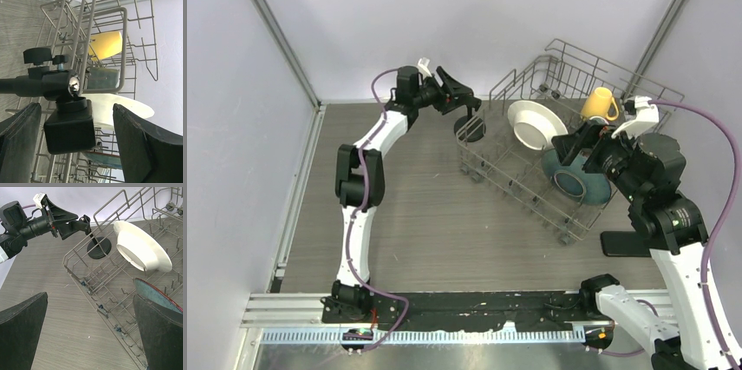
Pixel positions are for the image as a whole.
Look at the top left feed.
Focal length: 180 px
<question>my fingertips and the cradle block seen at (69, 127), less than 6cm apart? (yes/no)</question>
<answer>Yes.</answer>
